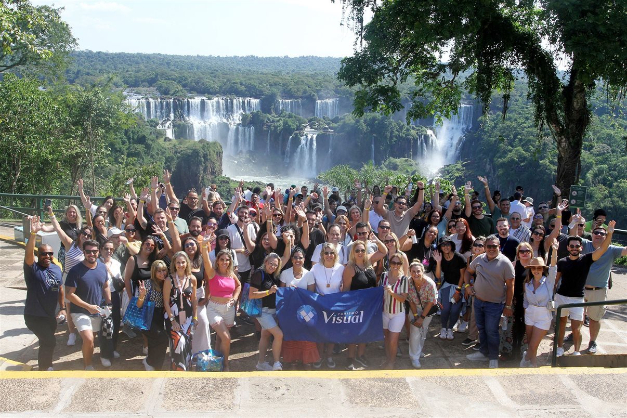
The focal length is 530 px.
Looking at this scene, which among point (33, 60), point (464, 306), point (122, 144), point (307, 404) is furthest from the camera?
point (122, 144)

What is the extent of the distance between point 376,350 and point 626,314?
14.4 feet

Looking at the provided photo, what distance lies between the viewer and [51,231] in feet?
23.1

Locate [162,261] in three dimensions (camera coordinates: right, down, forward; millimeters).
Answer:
(-1598, 560, 5676)

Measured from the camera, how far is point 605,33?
33.7ft

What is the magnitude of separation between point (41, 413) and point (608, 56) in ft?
36.4

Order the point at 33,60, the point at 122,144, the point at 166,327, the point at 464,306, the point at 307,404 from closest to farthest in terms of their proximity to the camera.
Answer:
the point at 307,404
the point at 166,327
the point at 464,306
the point at 33,60
the point at 122,144

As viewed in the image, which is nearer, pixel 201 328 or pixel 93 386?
pixel 93 386

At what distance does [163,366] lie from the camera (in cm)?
594

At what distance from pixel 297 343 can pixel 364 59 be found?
10.7 m

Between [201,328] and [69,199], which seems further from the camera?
[69,199]

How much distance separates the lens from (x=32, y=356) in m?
6.02

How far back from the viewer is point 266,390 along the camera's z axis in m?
4.08

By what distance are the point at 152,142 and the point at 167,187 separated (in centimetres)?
7275

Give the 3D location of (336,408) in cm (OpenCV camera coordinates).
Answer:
(16, 145, 389)

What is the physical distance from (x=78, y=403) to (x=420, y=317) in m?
3.61

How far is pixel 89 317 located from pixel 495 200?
24.6 feet

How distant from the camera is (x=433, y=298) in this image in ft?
19.6

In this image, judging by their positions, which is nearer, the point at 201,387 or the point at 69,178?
the point at 201,387

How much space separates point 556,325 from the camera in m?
5.52

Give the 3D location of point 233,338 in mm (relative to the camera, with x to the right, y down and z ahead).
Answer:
(-1015, 1633, 6758)

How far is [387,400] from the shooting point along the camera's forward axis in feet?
13.1

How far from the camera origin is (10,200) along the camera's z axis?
45.8 feet
